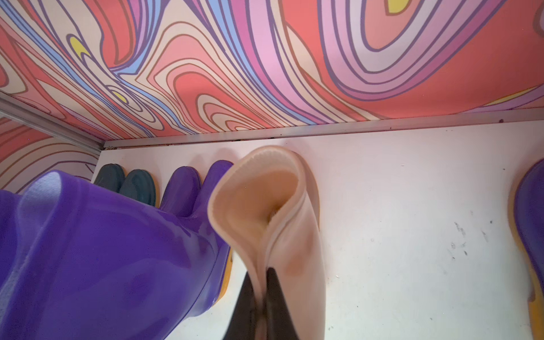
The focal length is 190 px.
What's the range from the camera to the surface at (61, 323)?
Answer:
approx. 12.7 centimetres
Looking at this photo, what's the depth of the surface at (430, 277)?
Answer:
approx. 28.0 centimetres
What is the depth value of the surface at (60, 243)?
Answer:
approx. 12.7 centimetres
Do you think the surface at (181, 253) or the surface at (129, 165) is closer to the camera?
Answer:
the surface at (181, 253)
